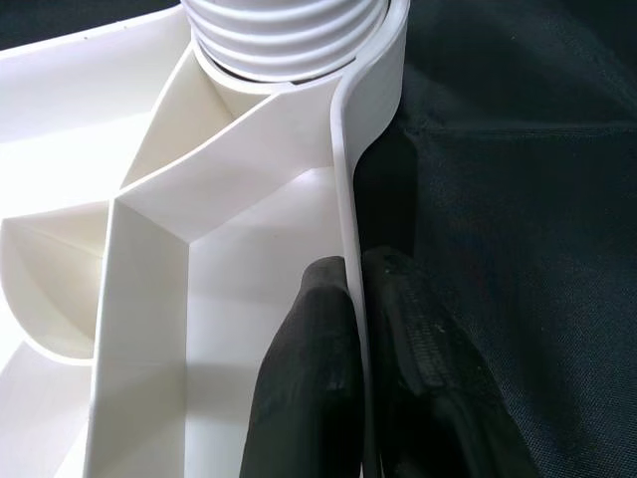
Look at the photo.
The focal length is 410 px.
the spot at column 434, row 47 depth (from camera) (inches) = 5.8
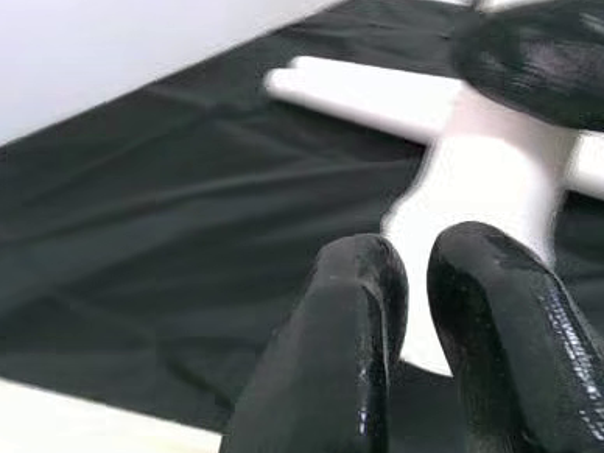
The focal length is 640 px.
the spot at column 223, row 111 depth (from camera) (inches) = 21.5
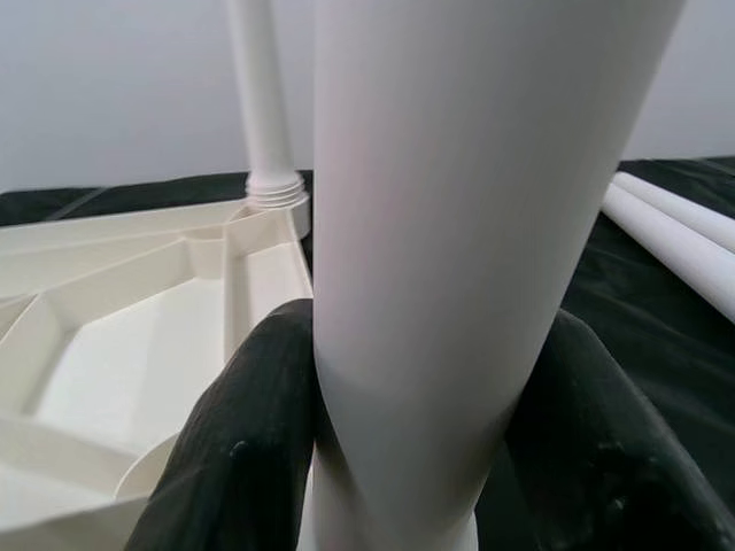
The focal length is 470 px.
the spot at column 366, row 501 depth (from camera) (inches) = 2.9
